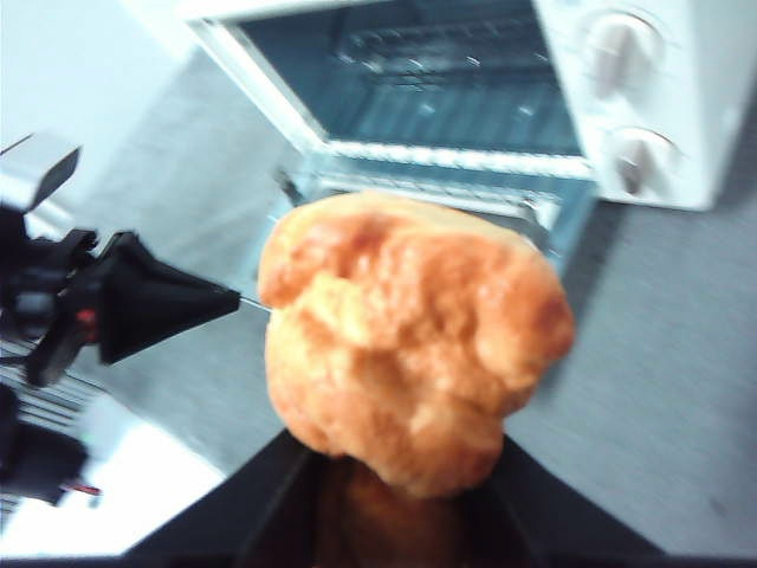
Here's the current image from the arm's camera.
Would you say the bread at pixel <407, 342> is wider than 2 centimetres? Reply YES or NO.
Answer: YES
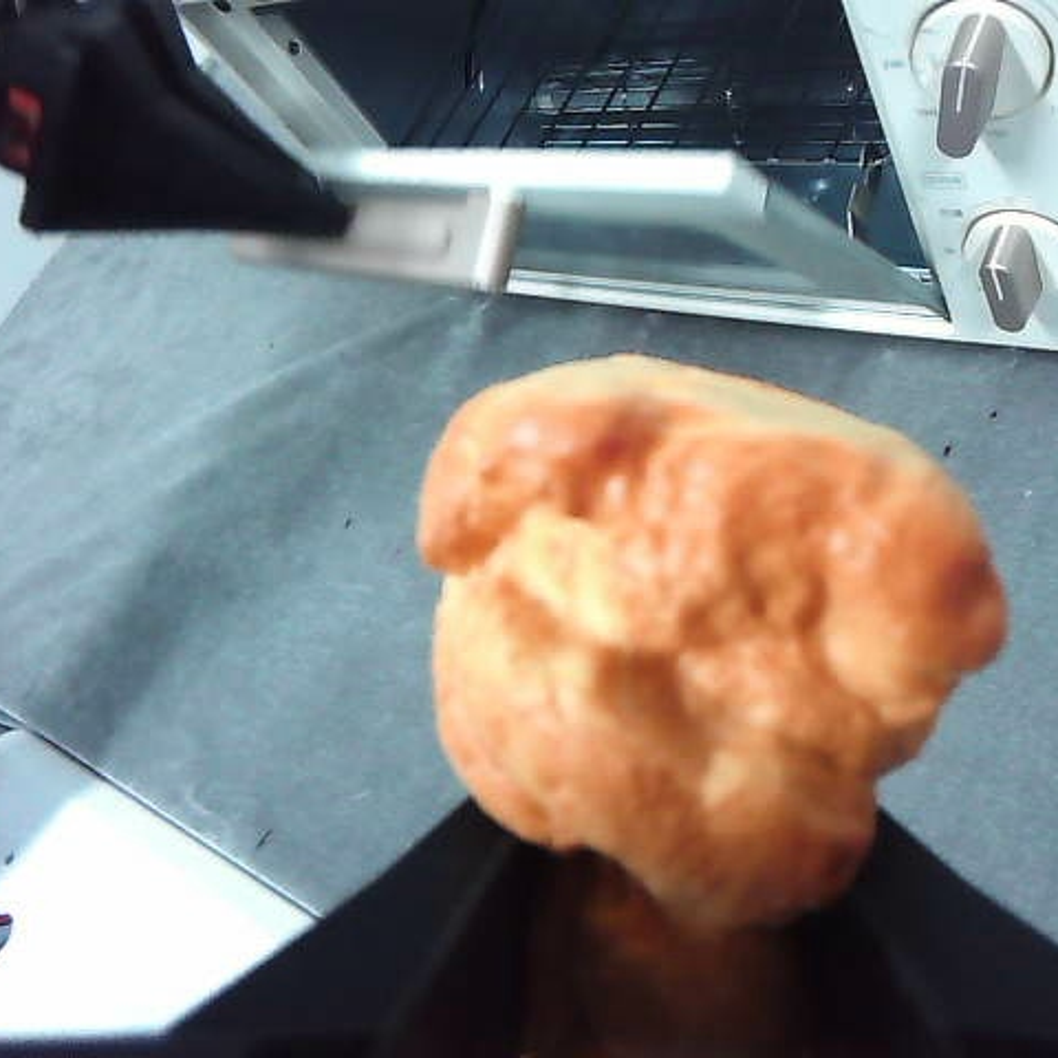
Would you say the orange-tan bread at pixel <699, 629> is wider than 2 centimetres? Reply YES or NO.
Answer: YES
